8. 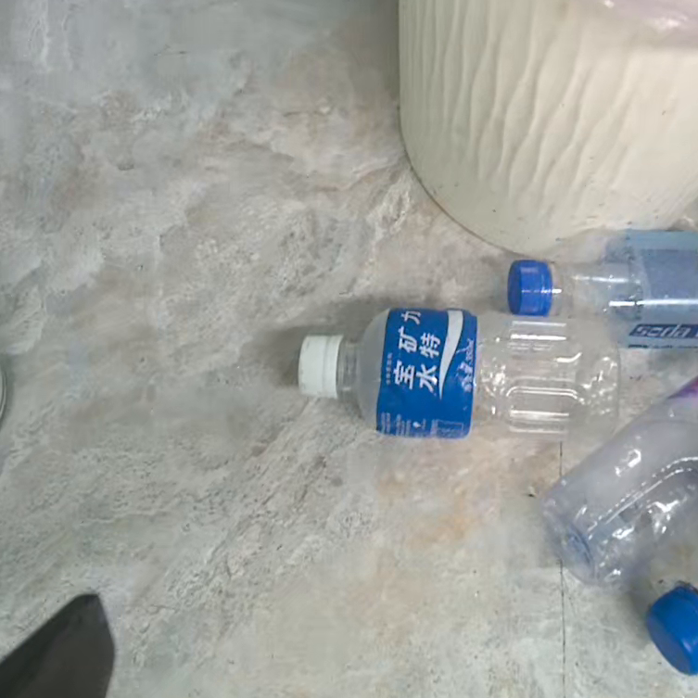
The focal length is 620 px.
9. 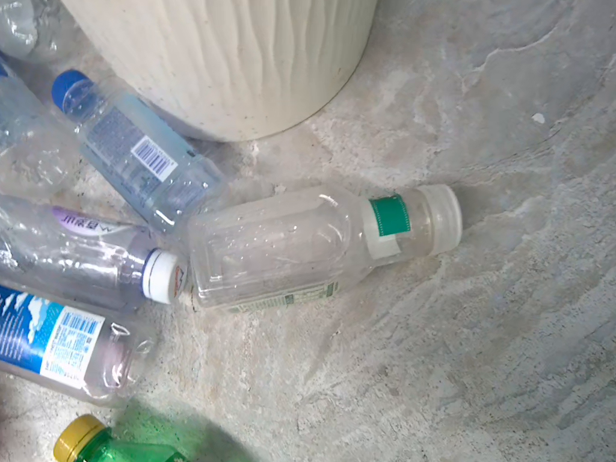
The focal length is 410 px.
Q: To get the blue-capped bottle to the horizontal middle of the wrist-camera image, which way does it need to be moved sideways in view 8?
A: left
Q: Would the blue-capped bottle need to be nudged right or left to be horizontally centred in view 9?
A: right
